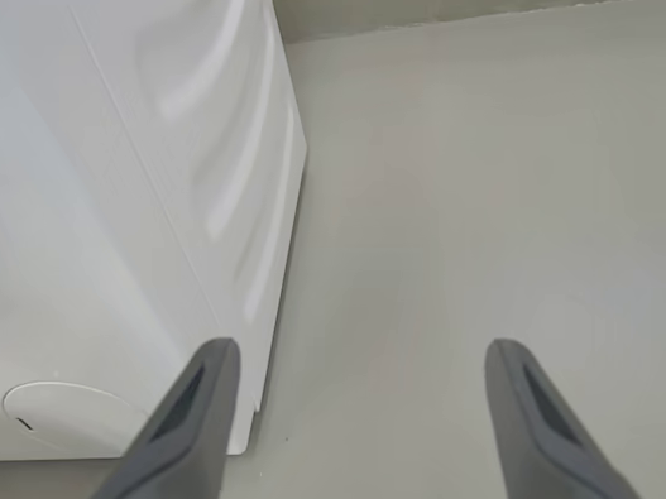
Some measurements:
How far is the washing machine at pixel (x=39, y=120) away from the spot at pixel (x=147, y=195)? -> The distance is about 8.1 cm.
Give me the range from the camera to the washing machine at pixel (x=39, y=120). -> It's about 25.4 cm away.
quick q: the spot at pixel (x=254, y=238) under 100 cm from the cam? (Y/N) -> Y
